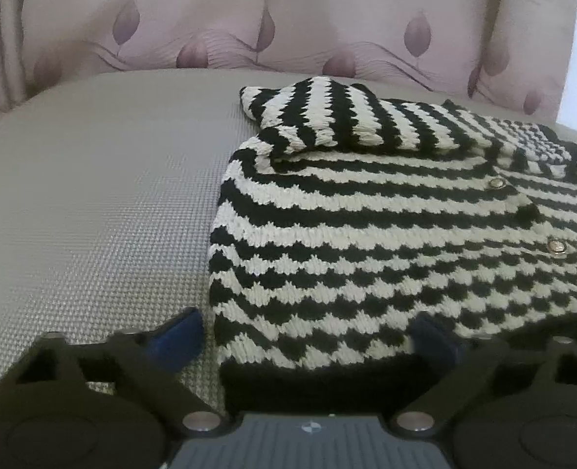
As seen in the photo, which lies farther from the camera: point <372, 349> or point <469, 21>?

I think point <469, 21>.

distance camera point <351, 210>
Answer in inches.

8.9 inches or so.

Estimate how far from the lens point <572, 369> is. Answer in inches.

2.5 inches from the camera.

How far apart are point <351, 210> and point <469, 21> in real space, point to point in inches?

About 22.0 inches apart.

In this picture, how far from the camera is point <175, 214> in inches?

Looks like 8.7 inches.

